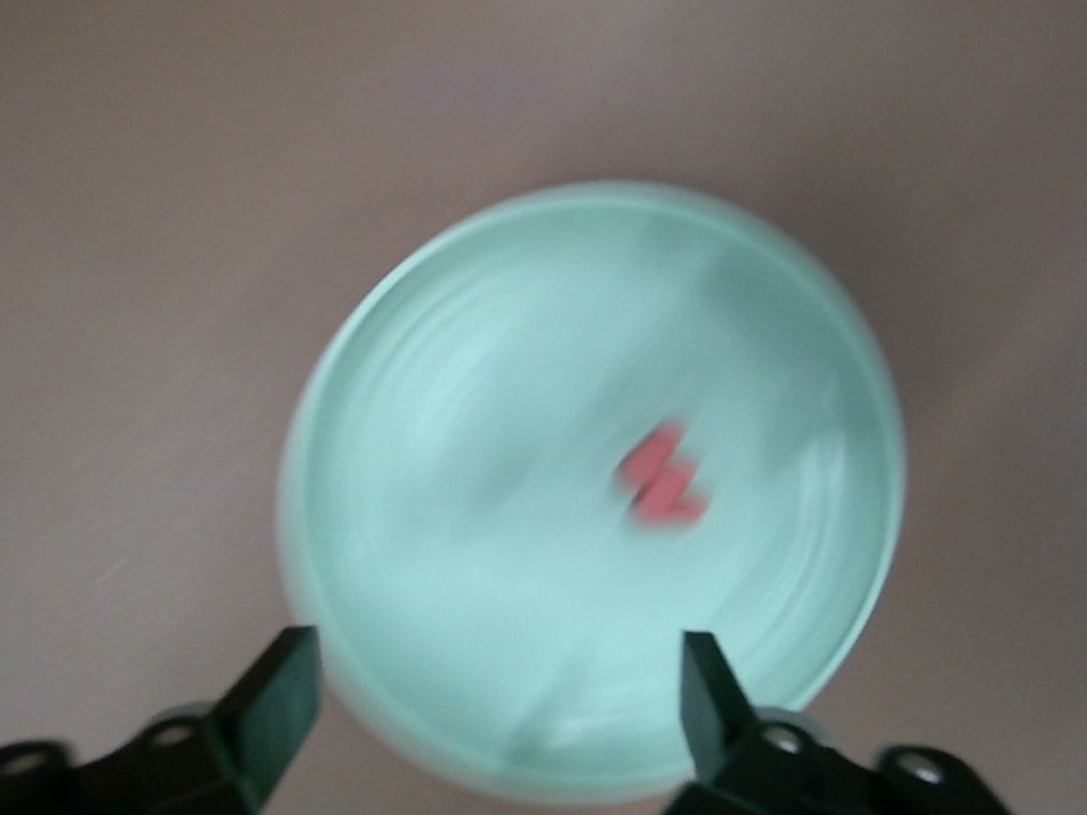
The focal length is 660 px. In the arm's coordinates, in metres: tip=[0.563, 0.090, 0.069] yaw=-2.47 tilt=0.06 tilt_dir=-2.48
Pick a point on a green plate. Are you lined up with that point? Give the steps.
Green plate: at (500, 612)
Where the gripper would land: (503, 557)
Gap right in the image ≈ -0.002 m
Gap up in the image ≈ -0.020 m
Image right, in the arm's axes = (cos(yaw), sin(yaw)) = (cos(-2.47), sin(-2.47)) = (-0.783, -0.622)
Image up, in the arm's axes = (-sin(yaw), cos(yaw)) = (0.622, -0.783)
Move = gap right × image right + gap up × image up = -0.002 × (-0.783, -0.622) + (-0.020) × (0.622, -0.783) = (-0.011, 0.017) m
Goal = tip + move = (0.563, 0.090) + (-0.011, 0.017) = (0.552, 0.107) m
Distance to move = √((-0.011)² + 0.017²) = 0.02025 m
Lined up (within 0.02 m)? 0.02025 ≥ 0.02, so no
